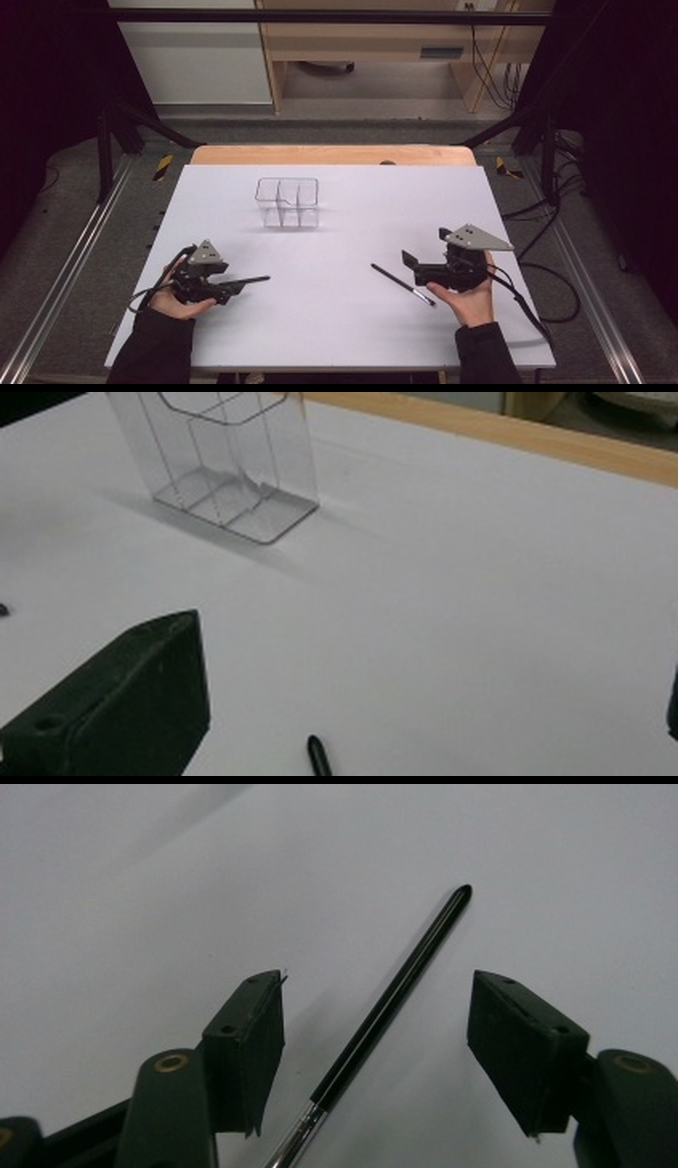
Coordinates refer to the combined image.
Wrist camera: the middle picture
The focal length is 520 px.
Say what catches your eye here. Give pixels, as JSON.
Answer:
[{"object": "clear box", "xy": [209, 441]}]

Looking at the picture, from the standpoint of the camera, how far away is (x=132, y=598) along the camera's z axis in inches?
12.87

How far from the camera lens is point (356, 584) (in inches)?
12.32

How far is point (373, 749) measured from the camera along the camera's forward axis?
0.752ft

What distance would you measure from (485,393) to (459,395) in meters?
0.08

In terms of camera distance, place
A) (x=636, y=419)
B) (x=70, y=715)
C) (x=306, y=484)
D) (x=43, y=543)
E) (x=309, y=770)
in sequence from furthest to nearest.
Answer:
(x=636, y=419), (x=43, y=543), (x=306, y=484), (x=309, y=770), (x=70, y=715)

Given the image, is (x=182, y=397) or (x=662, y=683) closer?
(x=662, y=683)

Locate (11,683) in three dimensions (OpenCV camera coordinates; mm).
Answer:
(-170, 53, 285)

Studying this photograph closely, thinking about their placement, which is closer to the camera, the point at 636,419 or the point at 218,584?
the point at 218,584

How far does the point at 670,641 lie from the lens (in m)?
0.25

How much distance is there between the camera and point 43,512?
41.3 cm

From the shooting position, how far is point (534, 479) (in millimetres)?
379

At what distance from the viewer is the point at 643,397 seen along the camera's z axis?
1.57 m

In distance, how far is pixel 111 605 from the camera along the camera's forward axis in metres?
0.32

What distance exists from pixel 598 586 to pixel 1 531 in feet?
1.35

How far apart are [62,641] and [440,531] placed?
23.5 centimetres

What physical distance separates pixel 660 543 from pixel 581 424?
63.43 inches

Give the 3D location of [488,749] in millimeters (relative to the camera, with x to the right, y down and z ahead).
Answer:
(66, 73, 222)
